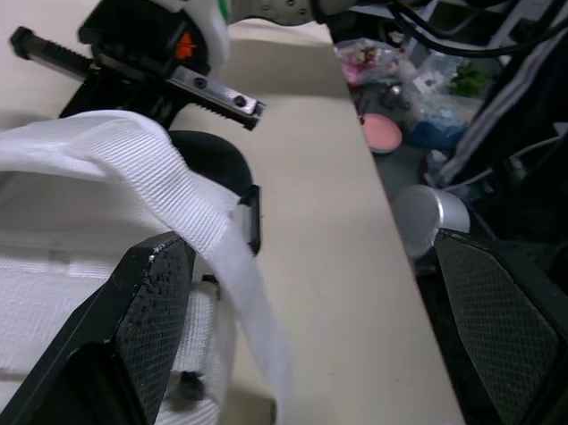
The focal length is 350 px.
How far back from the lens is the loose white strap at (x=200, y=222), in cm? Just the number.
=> 9.0
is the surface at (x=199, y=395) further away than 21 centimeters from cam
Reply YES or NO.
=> NO
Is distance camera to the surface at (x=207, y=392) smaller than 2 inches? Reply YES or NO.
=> NO
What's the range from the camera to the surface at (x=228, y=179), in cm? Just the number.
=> 17.3
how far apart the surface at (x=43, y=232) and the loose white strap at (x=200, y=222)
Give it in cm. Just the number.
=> 5.4
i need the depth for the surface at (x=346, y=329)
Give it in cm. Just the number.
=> 16.6
